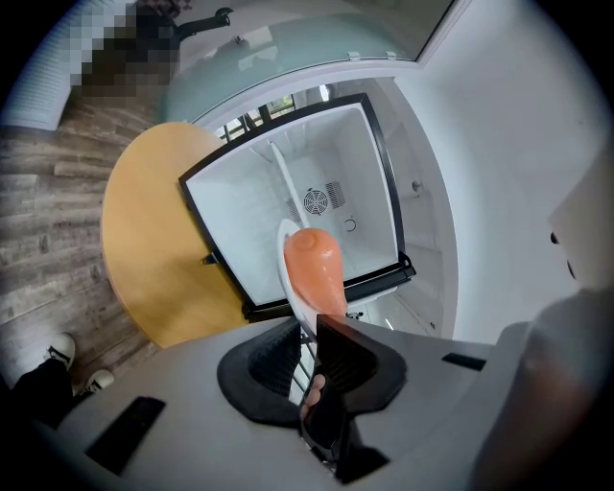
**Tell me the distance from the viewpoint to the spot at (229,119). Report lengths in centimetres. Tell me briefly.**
85.7cm.

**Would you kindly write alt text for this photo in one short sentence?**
A wide-angle view of a black gripper holding a smooth, rounded object in front of an open white container with a black rim.

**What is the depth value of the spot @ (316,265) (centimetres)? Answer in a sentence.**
The depth is 11.0cm.

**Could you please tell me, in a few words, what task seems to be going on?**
Moving an item with a gripper

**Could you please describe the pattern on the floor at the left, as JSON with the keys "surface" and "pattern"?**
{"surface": "floor", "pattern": "wood-grain planks"}

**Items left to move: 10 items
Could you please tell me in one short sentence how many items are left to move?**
There are 10 items left to move.

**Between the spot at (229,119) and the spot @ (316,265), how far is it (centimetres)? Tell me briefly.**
Around 141.1cm, point to point.

